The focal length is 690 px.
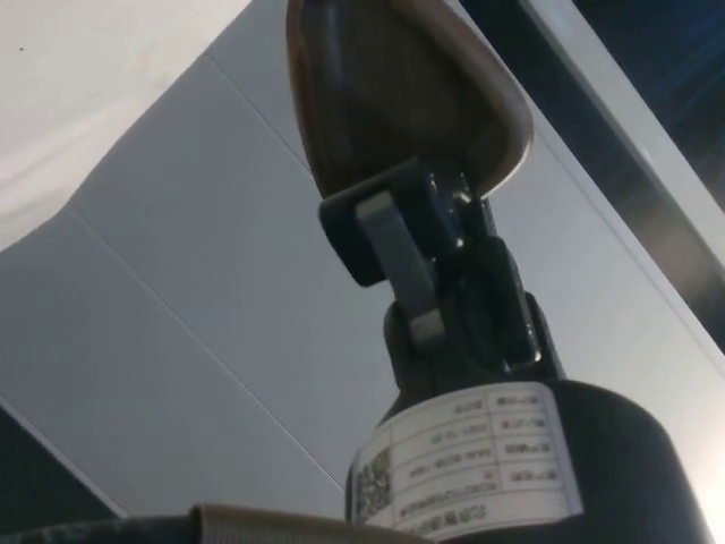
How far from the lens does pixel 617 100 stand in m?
1.708

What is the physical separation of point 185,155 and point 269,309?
320 mm

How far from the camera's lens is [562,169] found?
1284mm

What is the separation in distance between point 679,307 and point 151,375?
104.0 cm

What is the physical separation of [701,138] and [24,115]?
187.6 centimetres

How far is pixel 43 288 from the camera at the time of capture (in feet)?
4.077

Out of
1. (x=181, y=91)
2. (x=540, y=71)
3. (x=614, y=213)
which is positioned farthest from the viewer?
(x=540, y=71)

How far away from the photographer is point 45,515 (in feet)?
4.363

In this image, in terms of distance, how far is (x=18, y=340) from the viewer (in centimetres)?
125.3

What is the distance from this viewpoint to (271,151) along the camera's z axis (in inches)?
47.82

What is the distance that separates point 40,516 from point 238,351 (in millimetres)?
489

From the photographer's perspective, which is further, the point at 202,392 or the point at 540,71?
the point at 540,71

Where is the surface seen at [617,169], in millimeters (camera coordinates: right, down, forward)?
(645, -293, 1768)

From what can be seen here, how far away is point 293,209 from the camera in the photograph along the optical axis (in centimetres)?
125.1

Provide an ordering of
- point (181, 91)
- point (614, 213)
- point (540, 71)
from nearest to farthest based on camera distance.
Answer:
1. point (181, 91)
2. point (614, 213)
3. point (540, 71)

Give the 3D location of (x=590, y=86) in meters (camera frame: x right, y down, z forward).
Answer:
(0.551, -0.482, 1.693)

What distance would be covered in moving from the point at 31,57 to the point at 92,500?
3.798 feet

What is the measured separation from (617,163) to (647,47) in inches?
13.03

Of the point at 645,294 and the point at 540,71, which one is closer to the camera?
the point at 645,294

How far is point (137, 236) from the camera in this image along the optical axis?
124.4cm

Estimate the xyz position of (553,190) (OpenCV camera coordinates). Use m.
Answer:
(0.352, -0.174, 1.291)

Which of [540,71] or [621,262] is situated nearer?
[621,262]

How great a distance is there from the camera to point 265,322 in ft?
4.323
